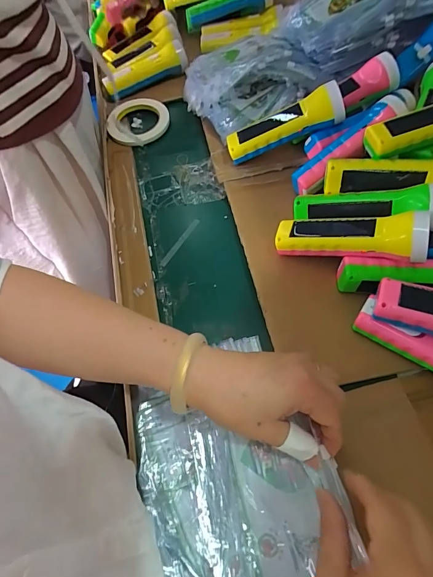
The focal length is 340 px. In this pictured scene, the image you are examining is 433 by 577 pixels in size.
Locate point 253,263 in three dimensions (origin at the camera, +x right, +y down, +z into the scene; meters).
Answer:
(0.046, -0.032, 0.437)

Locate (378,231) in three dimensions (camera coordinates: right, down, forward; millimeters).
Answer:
(174, -61, 369)

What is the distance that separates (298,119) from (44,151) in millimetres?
320

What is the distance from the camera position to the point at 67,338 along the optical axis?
28.5 centimetres

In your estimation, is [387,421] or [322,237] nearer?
[387,421]

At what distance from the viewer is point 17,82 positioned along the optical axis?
14.41 inches

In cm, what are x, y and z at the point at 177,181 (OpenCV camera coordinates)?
(-6.1, -16.6, 53.5)

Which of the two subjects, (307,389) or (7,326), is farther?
(7,326)

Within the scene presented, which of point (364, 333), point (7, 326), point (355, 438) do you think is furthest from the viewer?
point (364, 333)

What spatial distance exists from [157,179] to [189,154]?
2.83 inches

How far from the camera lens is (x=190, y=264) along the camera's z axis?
46.9cm

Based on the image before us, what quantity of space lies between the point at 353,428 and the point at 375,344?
0.095m

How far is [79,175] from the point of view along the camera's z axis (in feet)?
1.525

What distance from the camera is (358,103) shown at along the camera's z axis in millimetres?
477

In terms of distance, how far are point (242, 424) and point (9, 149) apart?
37.3cm

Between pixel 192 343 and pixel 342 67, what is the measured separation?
492mm

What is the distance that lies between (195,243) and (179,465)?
27.9cm

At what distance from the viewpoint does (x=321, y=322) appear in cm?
38.2

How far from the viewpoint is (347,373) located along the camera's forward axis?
36.5 cm

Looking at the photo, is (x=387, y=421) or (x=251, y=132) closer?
(x=387, y=421)

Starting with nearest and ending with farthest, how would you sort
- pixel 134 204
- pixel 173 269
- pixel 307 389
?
pixel 307 389, pixel 173 269, pixel 134 204

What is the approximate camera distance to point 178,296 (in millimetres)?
449

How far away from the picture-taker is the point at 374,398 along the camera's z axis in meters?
0.350
